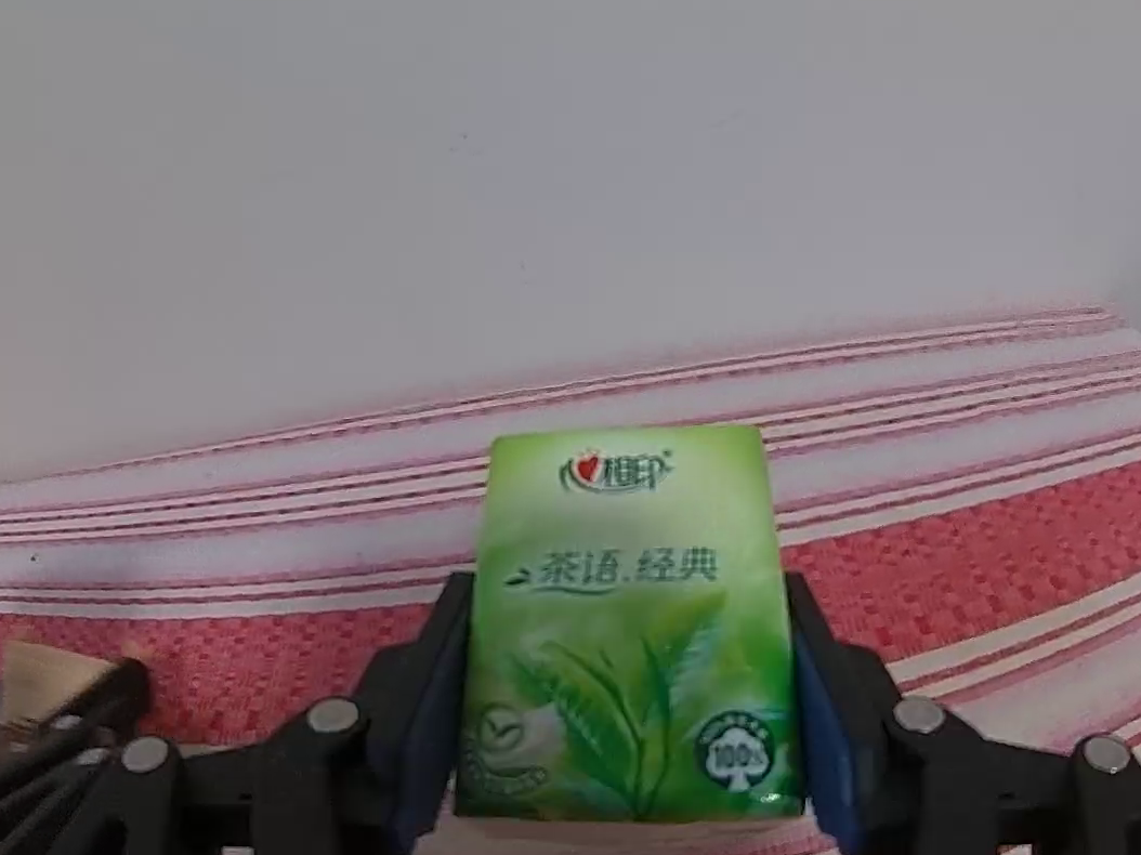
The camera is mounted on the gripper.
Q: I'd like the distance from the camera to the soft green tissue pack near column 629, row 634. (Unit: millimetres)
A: It's about 95 millimetres away.
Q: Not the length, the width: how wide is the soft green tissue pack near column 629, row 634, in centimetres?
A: Best guess: 4.8 centimetres.
